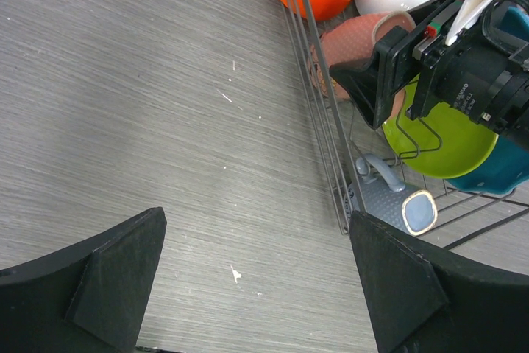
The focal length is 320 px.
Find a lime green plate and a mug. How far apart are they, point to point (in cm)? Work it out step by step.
Lime green plate: at (469, 141), depth ≈ 33.2 cm
Mug: at (401, 203), depth ≈ 31.1 cm
Difference across the image ≈ 10.4 cm
Depth difference = 33.2 − 31.1 = 2.1 cm
Straight-line distance = √(difference across the image² + depth difference²) = √(10.4² + 2.1²) = 10.6 cm
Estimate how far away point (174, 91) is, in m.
0.352
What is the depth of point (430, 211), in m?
0.318
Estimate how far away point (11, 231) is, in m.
0.310
